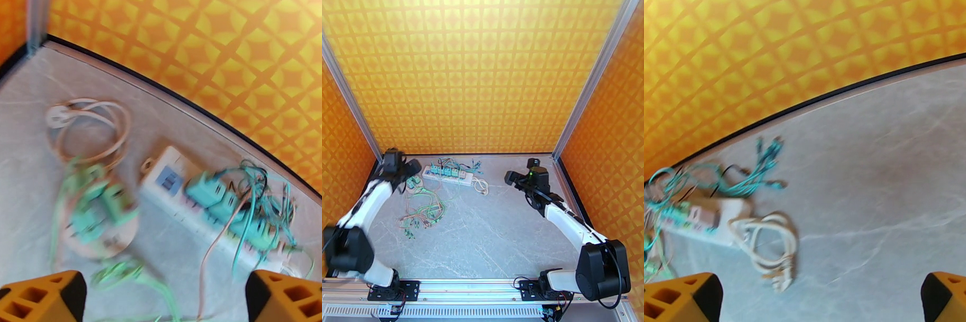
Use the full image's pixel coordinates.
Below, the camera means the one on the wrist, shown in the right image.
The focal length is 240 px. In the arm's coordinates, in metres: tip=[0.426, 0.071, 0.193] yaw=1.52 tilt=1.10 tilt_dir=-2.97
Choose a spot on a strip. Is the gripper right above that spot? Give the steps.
Strip: at (732, 210)
Going straight down, the gripper lands at: (887, 288)
Offset right in the picture ~ -0.229 m
Offset up in the picture ~ 0.126 m
Picture right, in the arm's axes = (cos(yaw), sin(yaw)) = (cos(1.52), sin(1.52)) = (0.051, 0.999)
Picture up, in the arm's axes = (-sin(yaw), cos(yaw)) = (-0.999, 0.051)
Move = offset right * picture right + offset up * picture up = -0.229 * (0.051, 0.999) + 0.126 * (-0.999, 0.051) = (-0.138, -0.222) m
New position = tip + move = (0.426, 0.071) + (-0.138, -0.222) = (0.288, -0.151) m
Distance to move = sqrt((-0.138)**2 + (-0.222)**2) = 0.261 m
Lined up (within 0.02 m)? 0.261 >= 0.02, so no
